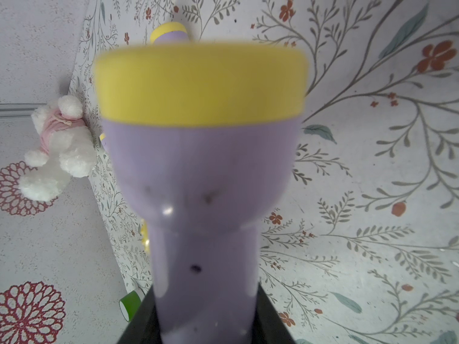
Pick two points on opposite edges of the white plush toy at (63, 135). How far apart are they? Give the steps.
Actual size ≈ 25.2 cm
Endpoints: (52, 199), (71, 96)
Size in the image = √((71 - 52)² + (199 - 96)²) = 105 px
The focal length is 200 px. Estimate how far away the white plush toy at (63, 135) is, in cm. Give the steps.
Distance = focal length × actual size / size in the image = 200 × 25.2 / 105 = 48.0 cm
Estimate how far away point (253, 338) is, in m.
0.075
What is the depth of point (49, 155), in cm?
53.6
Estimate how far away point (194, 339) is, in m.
0.071
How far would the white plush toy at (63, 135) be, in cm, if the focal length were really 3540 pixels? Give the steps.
Distance = focal length × actual size / size in the image = 3540 × 25.2 / 105 = 849.6 cm
